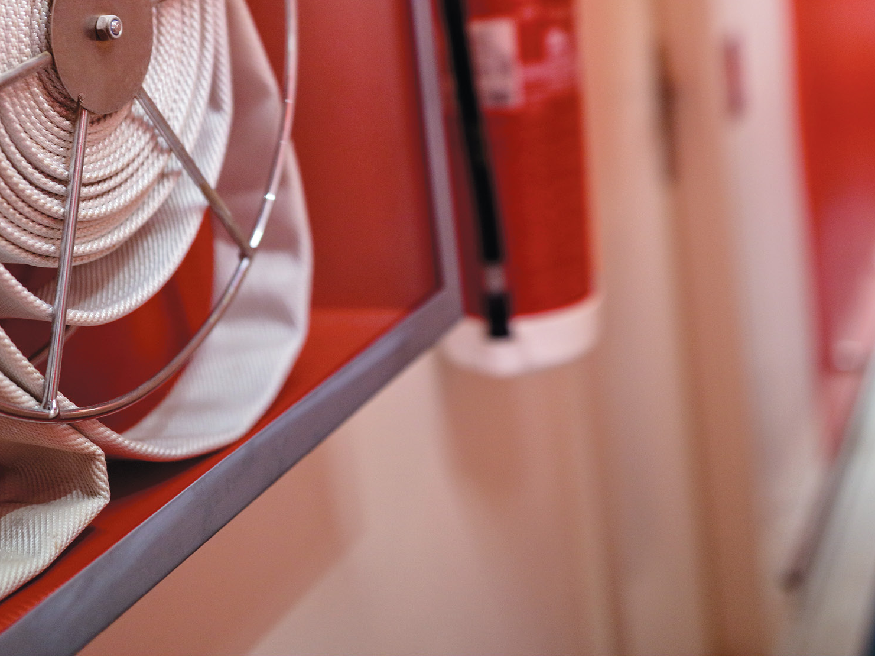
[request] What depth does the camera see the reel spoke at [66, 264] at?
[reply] The reel spoke at [66, 264] sits about 114.4 centimeters away.
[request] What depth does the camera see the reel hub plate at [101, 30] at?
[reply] The camera is 118.2 centimeters from the reel hub plate at [101, 30].
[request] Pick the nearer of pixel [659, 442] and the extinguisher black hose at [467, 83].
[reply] The extinguisher black hose at [467, 83] is nearer.
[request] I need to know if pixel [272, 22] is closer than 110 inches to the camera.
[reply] yep
